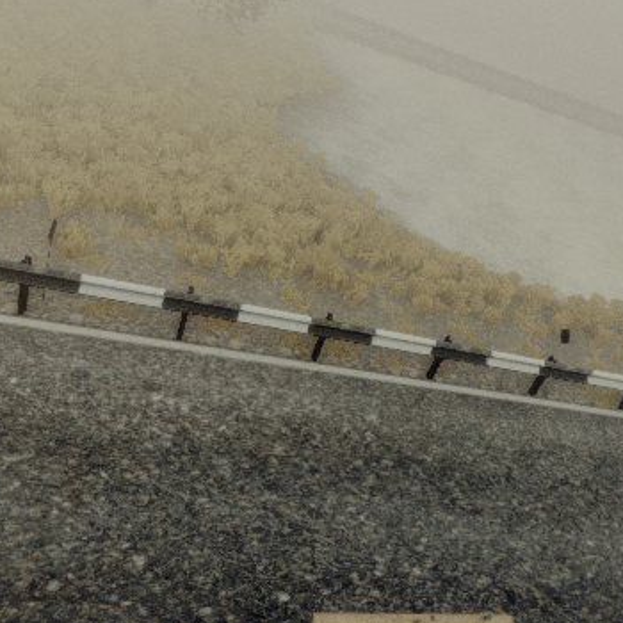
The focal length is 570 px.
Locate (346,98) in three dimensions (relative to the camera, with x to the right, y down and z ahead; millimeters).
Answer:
(1438, -8858, 22698)

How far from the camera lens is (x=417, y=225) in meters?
15.2

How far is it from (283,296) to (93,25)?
14.2 m

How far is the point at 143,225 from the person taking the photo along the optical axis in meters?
11.1

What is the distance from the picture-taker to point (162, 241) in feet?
35.4

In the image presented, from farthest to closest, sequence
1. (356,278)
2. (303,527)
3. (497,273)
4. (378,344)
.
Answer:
(497,273) → (356,278) → (378,344) → (303,527)

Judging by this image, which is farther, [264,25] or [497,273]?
[264,25]

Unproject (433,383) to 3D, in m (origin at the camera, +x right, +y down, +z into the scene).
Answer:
(2.04, 1.14, 9.44)

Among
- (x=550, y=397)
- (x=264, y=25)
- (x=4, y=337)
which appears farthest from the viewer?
(x=264, y=25)

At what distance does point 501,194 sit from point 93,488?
670 inches

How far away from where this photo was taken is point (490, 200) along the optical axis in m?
18.9

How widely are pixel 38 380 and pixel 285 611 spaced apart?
3871 millimetres

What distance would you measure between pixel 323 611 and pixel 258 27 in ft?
82.8

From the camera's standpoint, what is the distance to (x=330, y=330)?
870 cm

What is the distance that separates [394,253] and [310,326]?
4.49 meters

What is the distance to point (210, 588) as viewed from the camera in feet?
20.0

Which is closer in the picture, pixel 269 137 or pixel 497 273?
pixel 497 273

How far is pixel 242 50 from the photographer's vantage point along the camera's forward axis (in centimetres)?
2256

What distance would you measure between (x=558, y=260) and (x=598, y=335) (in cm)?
482

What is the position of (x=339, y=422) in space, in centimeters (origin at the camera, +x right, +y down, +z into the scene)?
(44, 146, 818)

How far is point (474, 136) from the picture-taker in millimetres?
25230

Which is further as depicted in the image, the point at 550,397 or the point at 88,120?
the point at 88,120
